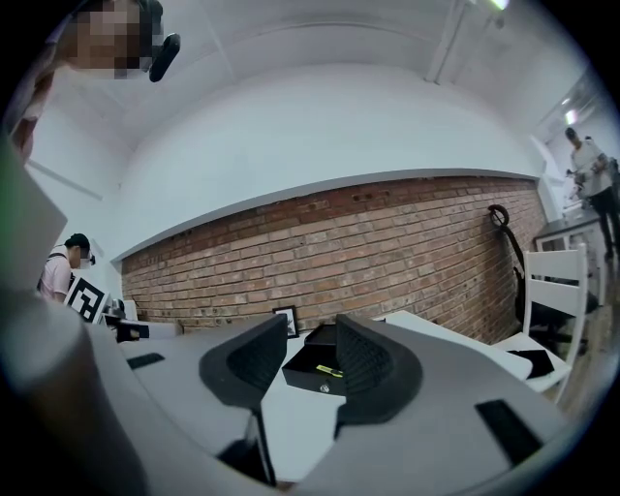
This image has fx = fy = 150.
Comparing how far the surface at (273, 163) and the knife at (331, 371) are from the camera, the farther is the surface at (273, 163).
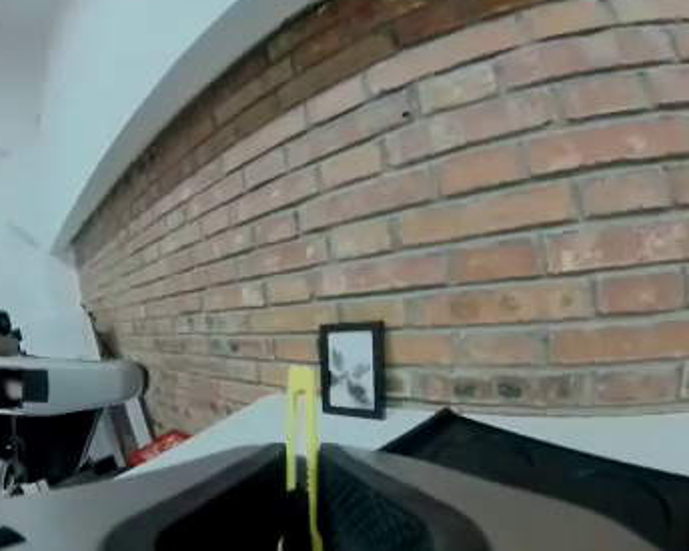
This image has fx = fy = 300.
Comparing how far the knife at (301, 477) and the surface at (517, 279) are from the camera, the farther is the surface at (517, 279).
